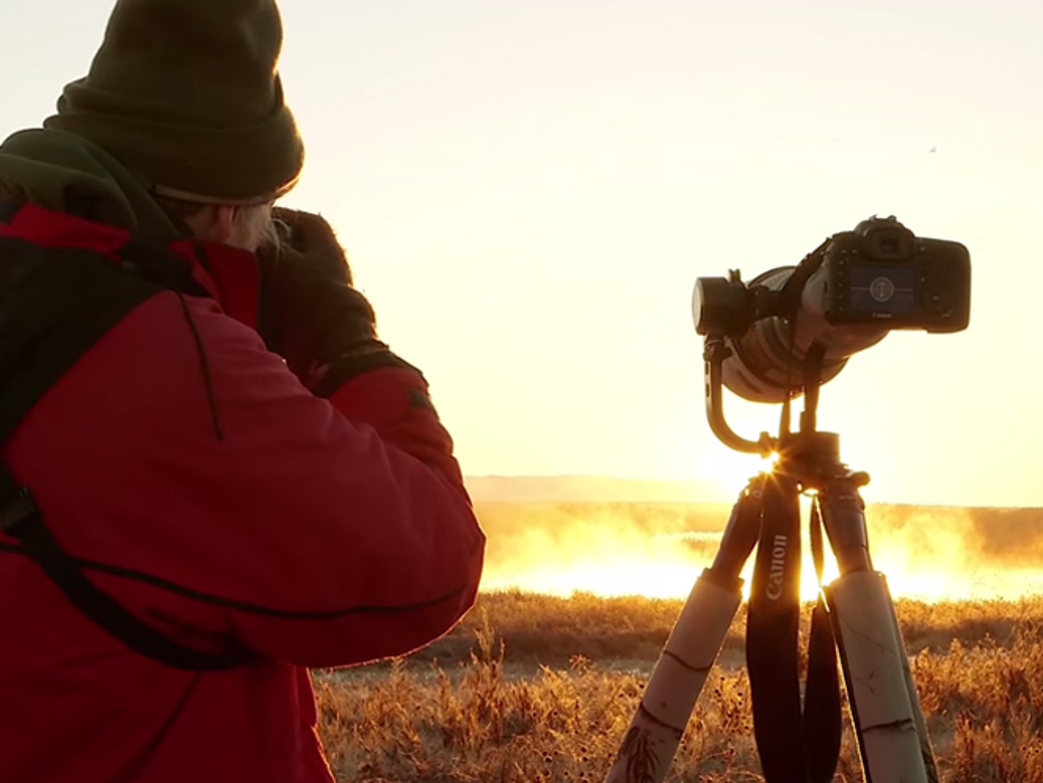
**Camera distance of the point at [273, 402] in metres? Reply in plain English.**
From the viewpoint of this photo, the point at [273, 402] is 1.50 m away.

**Camera distance of the camera lcd screen in metres? Reply in plain English.**
From the viewpoint of this photo, the camera lcd screen is 1.95 m away.

**Camera distance of the point at [339, 314] in metres? Reply in plain English.**
From the viewpoint of this photo, the point at [339, 314] is 1.64 m away.

**Camera distance of the glove at [314, 302] in metres? Reply in plain English.**
From the viewpoint of this photo, the glove at [314, 302] is 1.65 m away.

**Camera distance of the point at [276, 642] in metres? Reply in plain English.**
From the viewpoint of this photo, the point at [276, 642] is 1.52 m away.

**Camera distance of the point at [350, 645] in metres? Reply in plain English.**
From the viewpoint of this photo, the point at [350, 645] is 1.54 m away.

**Please determine how far apart the point at [273, 402] and the glove at [314, 302] are. Report lengths in metres. Reply in plain English.**
A string stretched from the point at [273, 402] to the glove at [314, 302] would measure 0.18 m.

